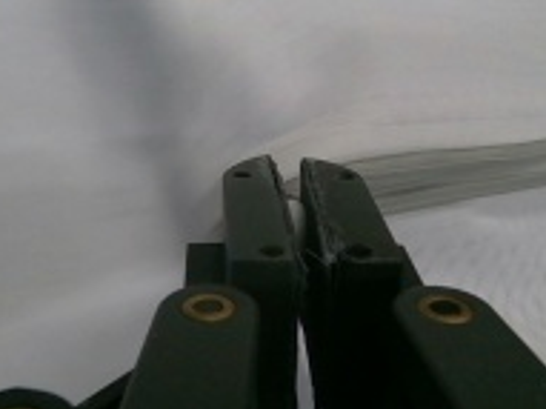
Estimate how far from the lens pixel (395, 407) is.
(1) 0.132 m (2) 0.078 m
(2) 0.078 m
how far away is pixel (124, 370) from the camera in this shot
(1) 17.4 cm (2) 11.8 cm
(2) 11.8 cm
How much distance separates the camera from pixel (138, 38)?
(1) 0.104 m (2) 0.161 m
(2) 0.161 m
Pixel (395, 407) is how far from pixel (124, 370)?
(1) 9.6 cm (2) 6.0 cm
(2) 6.0 cm
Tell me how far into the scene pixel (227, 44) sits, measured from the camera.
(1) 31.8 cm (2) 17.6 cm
(2) 17.6 cm
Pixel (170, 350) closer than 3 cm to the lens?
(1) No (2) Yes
(1) No
